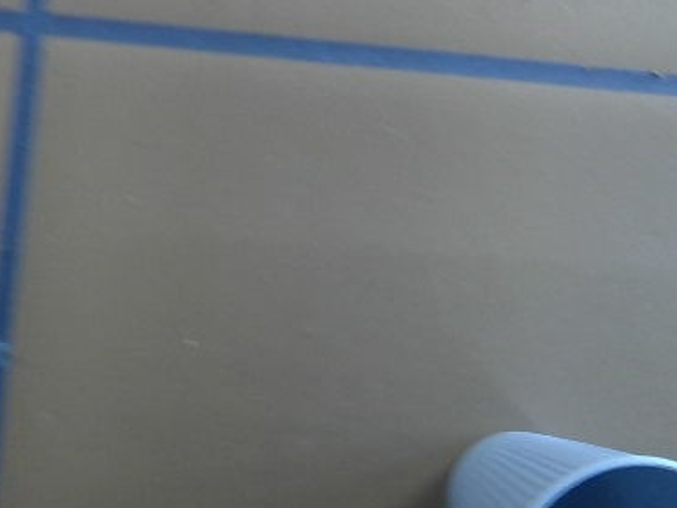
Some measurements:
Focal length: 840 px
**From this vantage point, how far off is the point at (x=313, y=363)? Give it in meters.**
0.351

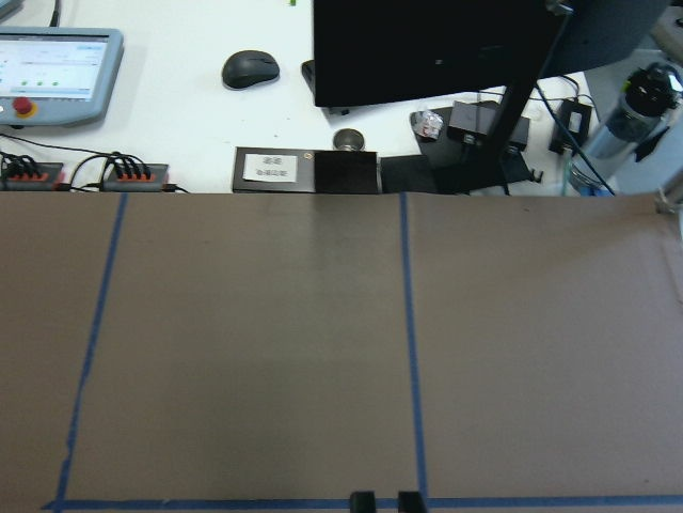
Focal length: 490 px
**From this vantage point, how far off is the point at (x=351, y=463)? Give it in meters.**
0.566

